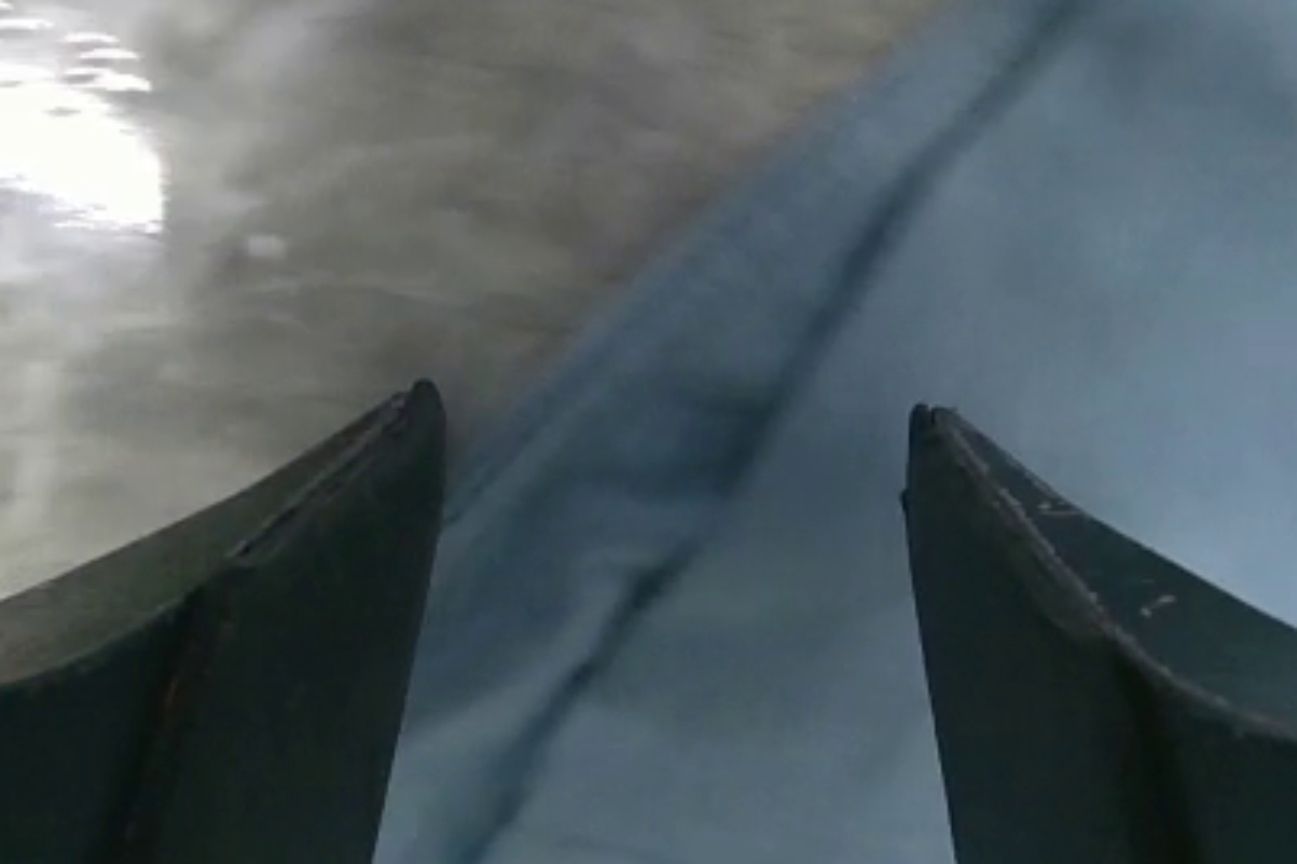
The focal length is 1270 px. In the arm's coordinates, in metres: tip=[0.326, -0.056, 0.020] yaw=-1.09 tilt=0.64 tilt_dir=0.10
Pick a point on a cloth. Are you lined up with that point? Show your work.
Cloth: at (1049, 399)
Where the gripper would land if it went straight down: (656, 396)
Offset right in the image ≈ 0.054 m
Offset up in the image ≈ -0.005 m
Image right, in the arm's axes = (cos(yaw), sin(yaw)) = (cos(-1.09), sin(-1.09)) = (0.462, -0.887)
Image up, in the arm's axes = (-sin(yaw), cos(yaw)) = (0.887, 0.462)
Move = offset right * image right + offset up * image up = 0.054 * (0.462, -0.887) + (-0.005) * (0.887, 0.462) = (0.021, -0.050) m
Target = tip + move = (0.326, -0.056) + (0.021, -0.050) = (0.347, -0.106) m
Length of the move = sqrt(0.021^2 + (-0.050)^2) = 0.054 m
Lined up (within 0.02 m)? 0.054 >= 0.02, so no
